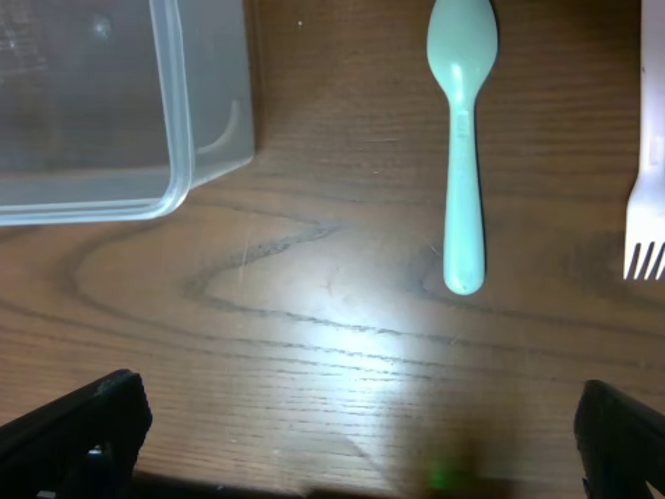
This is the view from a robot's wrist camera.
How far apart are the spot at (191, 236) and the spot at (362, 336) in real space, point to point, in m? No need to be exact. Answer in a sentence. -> Taking depth into account, the spot at (191, 236) and the spot at (362, 336) are 0.12 m apart.
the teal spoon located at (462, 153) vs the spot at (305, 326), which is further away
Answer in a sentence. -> Of the two, the teal spoon located at (462, 153) and the spot at (305, 326), the farther is the spot at (305, 326).
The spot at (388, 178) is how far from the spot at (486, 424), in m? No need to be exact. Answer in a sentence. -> Between the spot at (486, 424) and the spot at (388, 178), the distance is 0.16 m.
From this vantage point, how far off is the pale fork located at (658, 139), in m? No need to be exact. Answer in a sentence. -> The pale fork located at (658, 139) appears at a camera distance of 0.21 m.
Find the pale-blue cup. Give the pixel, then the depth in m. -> This image doesn't seem to have a pale-blue cup in it.
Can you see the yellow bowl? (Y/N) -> N
